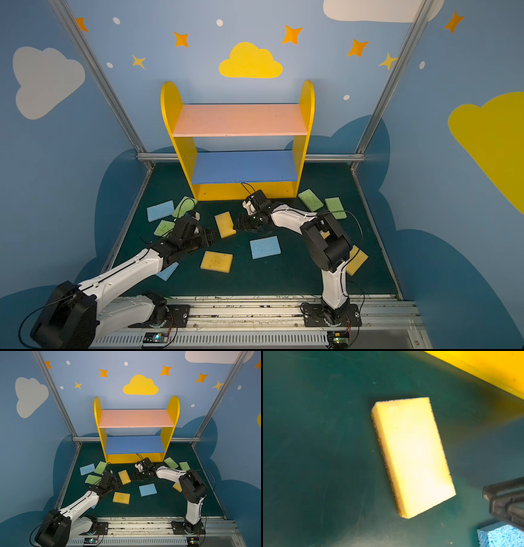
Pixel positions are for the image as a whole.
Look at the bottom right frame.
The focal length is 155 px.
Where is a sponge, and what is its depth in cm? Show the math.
Position in the image: (413, 456)
Edges: (384, 462), (442, 446)
Size in pixels = sqrt((442 - 384)**2 + (462 - 446)**2) = 60 px
True size ~ 6.8 cm
Distance from the camera = focal length * true size / size in pixels = 155 * 6.8 / 60 = 17.6 cm
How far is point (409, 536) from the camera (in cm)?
17.5
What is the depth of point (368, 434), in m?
0.169
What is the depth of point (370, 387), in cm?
17.6
